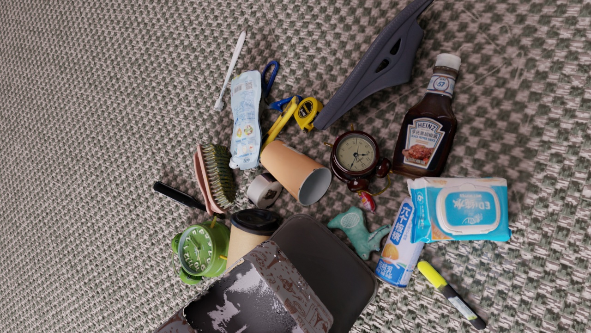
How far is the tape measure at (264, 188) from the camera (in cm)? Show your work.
Edge pixels: (273, 176), (252, 204)
Physical span parallel to the image plane: about 6.4 cm
Apparent span = sqrt((273 - 252)^2 + (204 - 176)^2) = 35 px
Focal length: about 420 px
Distance = focal length * physical span / apparent span = 420 * 6.4 / 35 = 76.8 cm
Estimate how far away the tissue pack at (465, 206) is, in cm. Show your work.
Edge pixels: (413, 210), (508, 209)
Physical span parallel to the image plane: about 13.0 cm
Apparent span = sqrt((508 - 413)^2 + (210 - 209)^2) = 95 px
Distance = focal length * physical span / apparent span = 420 * 13.0 / 95 = 57.5 cm
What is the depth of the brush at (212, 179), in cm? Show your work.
Edge pixels: (209, 143), (221, 213)
Physical span parallel to the image plane: about 14.7 cm
Apparent span = sqrt((221 - 209)^2 + (213 - 143)^2) = 71 px
Distance = focal length * physical span / apparent span = 420 * 14.7 / 71 = 87.0 cm
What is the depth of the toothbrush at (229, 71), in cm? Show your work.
Edge pixels: (243, 31), (217, 110)
Physical span parallel to the image plane: about 17.9 cm
Apparent span = sqrt((243 - 217)^2 + (110 - 31)^2) = 83 px
Distance = focal length * physical span / apparent span = 420 * 17.9 / 83 = 90.6 cm
